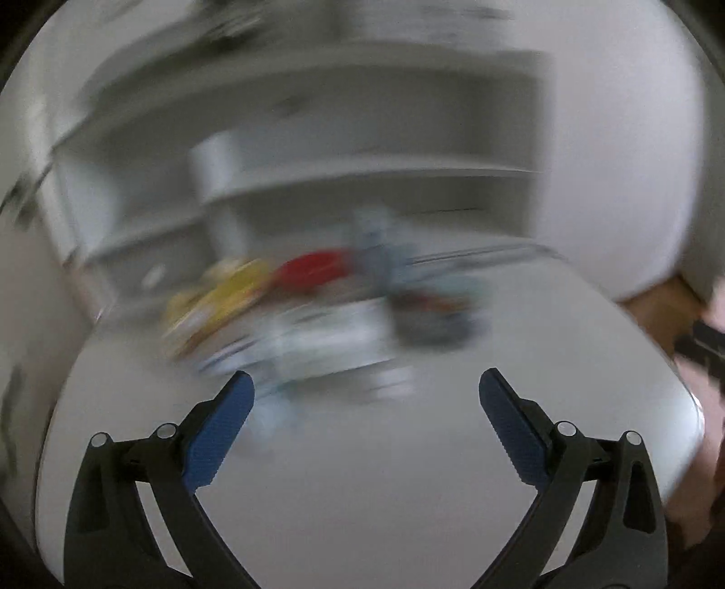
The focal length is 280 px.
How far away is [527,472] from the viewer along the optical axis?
6.1 centimetres

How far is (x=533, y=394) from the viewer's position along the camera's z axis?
0.266m
